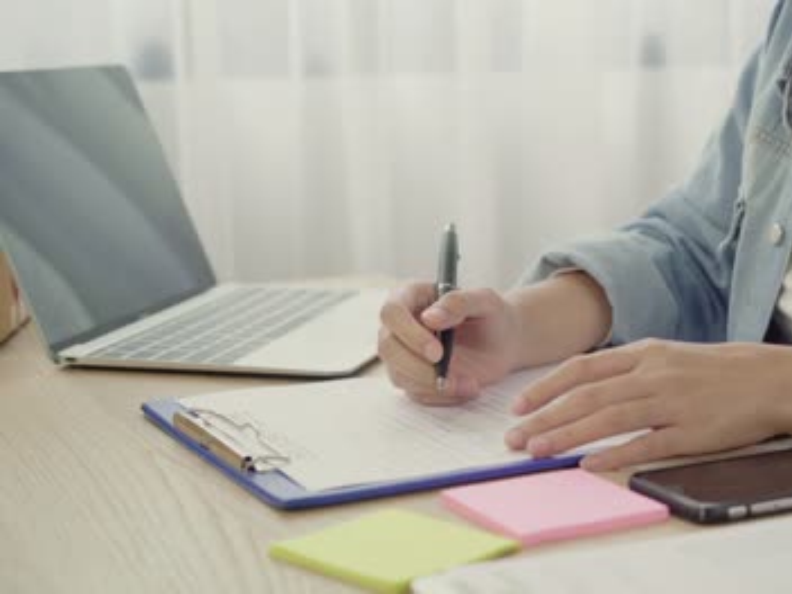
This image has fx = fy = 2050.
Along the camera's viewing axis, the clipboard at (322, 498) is 106.5cm out.
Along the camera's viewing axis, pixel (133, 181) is 161.7cm out.
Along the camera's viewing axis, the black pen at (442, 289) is 133.5cm out.
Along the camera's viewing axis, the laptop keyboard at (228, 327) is 151.6cm out.
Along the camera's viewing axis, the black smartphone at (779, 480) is 107.1cm out.
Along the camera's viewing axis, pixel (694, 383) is 118.0cm out.
